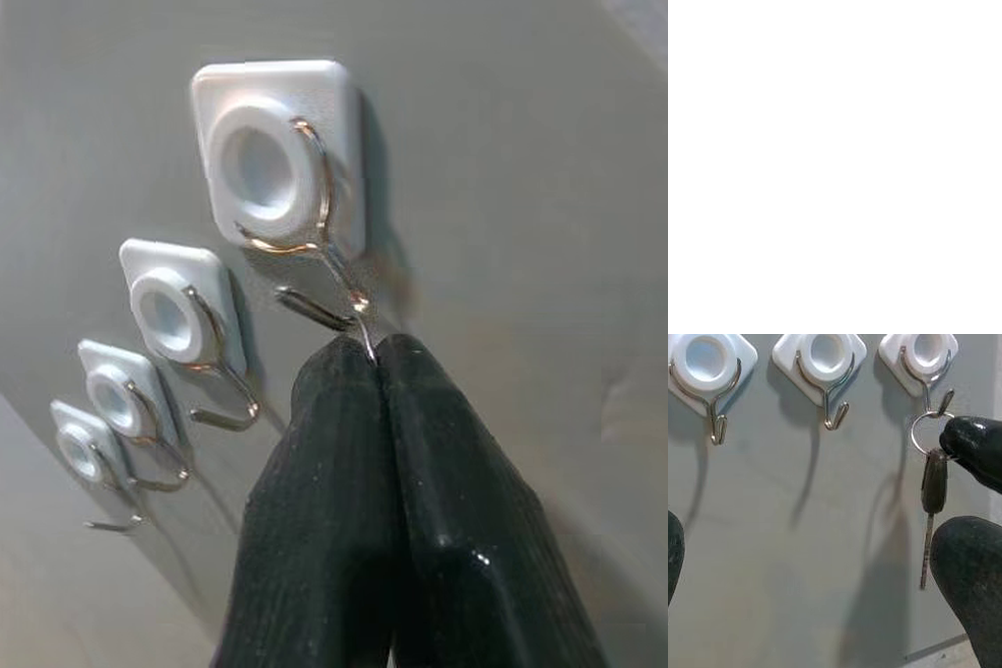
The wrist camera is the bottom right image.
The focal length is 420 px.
Is the gap between the camera and the plain grey panel at [754, 576] smaller than 18 centimeters? Answer yes or no.
=> no
What's the depth of the grey wall panel at [754, 555] in this frame? No need to be exact.
=> 23 centimeters
Is the surface at [913, 552] nearer than 10 centimeters to the camera or not? Answer yes or no.
=> no
